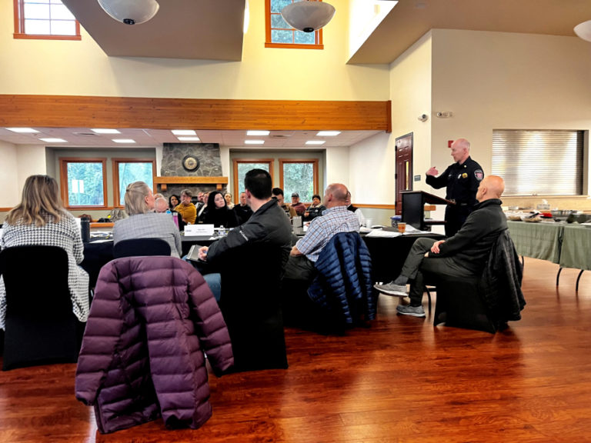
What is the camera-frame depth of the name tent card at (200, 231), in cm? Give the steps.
Opposite edges: (183, 230), (214, 229)
Physical span parallel to the image plane ≈ 29.2 cm
Span in pixels = √((214 - 183)² + (230 - 229)²) = 31 px
Focal length ≈ 390 px
Distance = focal length × physical span / span in pixels = 390 × 29.2 / 31 = 367.4 cm
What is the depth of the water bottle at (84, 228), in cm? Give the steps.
Opposite edges: (85, 216), (86, 243)
Physical span parallel to the image plane ≈ 22.5 cm
Span in pixels = √((86 - 85)² + (243 - 216)²) = 27 px
Distance = focal length × physical span / span in pixels = 390 × 22.5 / 27 = 325.0 cm
